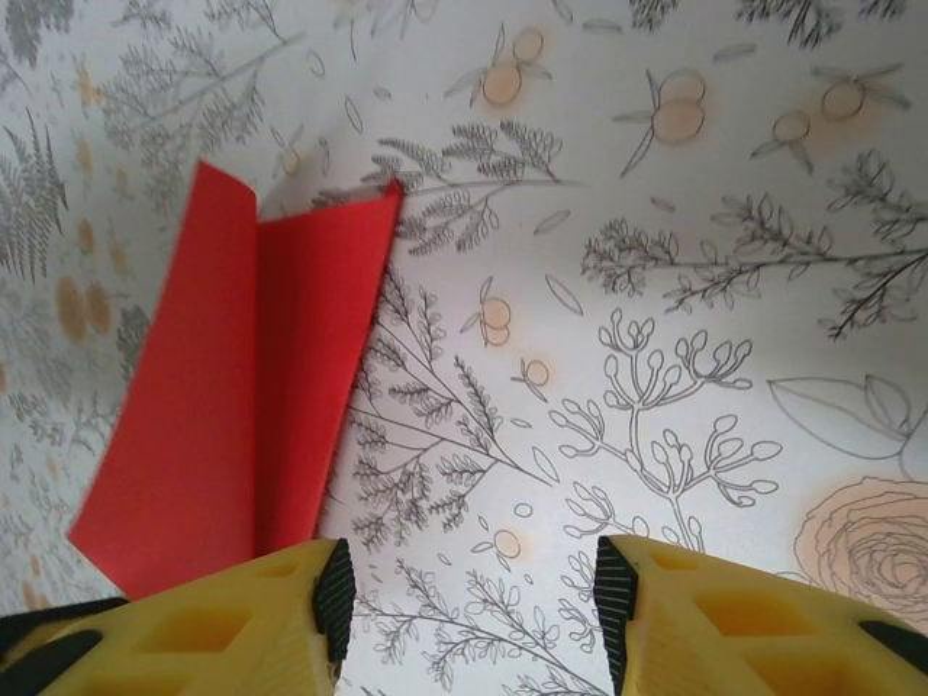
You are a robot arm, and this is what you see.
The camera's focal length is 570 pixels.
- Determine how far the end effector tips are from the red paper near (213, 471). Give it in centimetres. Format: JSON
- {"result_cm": 11.5}
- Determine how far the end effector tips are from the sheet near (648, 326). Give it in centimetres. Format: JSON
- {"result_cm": 7.1}
